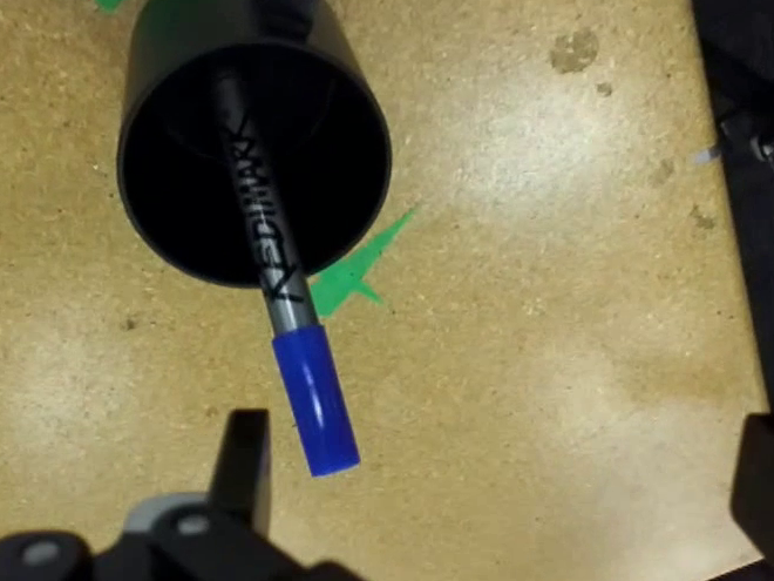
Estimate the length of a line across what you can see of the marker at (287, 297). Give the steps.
Physical size ≈ 12.8 cm
Edge pixels: (224, 68), (336, 472)
Size in pixels = √((336 − 224)² + (472 − 68)²) = 419 px
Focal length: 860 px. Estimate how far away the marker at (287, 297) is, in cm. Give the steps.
Depth = focal length × physical size / size in pixels = 860 × 12.8 / 419 = 26.3 cm
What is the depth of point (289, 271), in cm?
25.4
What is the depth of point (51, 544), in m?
0.109
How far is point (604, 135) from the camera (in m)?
0.379
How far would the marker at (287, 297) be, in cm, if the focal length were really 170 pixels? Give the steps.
Depth = focal length × physical size / size in pixels = 170 × 12.8 / 419 = 5.2 cm
